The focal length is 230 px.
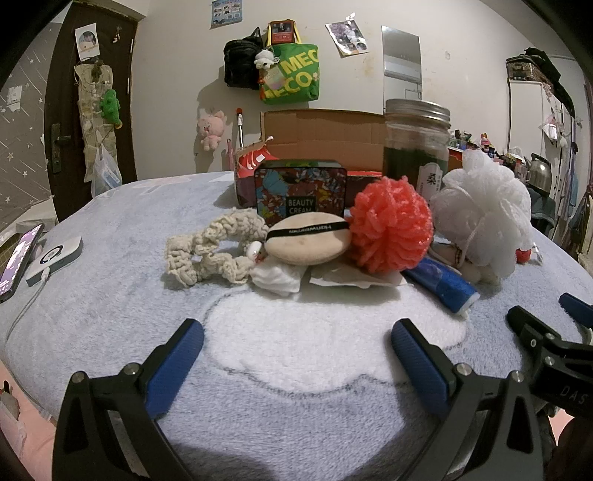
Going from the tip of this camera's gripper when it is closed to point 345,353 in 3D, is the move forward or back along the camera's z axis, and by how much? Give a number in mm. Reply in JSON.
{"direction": "back", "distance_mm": 32}

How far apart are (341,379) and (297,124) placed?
477 millimetres

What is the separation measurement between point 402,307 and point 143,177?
6.025 feet

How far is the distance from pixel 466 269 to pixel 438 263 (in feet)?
0.115

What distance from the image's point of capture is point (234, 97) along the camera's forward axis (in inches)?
44.25

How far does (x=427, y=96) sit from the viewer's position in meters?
1.084

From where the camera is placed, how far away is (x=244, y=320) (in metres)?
0.117

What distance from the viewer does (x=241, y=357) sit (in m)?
0.096

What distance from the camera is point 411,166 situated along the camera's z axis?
5.66 inches

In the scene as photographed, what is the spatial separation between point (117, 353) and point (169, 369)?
4.9 cm

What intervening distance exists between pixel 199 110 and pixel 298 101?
25.24 inches

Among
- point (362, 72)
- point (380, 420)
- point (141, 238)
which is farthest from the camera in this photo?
point (362, 72)

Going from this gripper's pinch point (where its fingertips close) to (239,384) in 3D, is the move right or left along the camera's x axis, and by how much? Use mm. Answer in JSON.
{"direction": "left", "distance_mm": 24}

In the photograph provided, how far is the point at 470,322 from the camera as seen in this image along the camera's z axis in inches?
4.14

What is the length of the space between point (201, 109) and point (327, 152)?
120.9 cm

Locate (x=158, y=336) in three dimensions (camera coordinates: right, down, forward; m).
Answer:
(-0.075, 0.043, 0.101)

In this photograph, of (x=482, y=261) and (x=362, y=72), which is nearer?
(x=482, y=261)

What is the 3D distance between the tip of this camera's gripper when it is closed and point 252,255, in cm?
4.9

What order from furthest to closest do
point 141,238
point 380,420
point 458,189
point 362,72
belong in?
1. point 362,72
2. point 141,238
3. point 458,189
4. point 380,420

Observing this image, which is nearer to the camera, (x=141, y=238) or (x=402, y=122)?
(x=402, y=122)

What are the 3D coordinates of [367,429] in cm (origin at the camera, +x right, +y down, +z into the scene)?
(2.7, 6.5, 6.5)

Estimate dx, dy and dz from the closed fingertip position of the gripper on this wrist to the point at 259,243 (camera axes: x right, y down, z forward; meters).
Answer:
(-0.026, -0.044, 0.025)

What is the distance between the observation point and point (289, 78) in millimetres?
929

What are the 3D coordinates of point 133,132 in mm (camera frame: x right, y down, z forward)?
(-1200, -914, 1154)

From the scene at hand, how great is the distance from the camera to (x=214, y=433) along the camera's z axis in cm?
6.2

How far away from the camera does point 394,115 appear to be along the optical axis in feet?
0.449
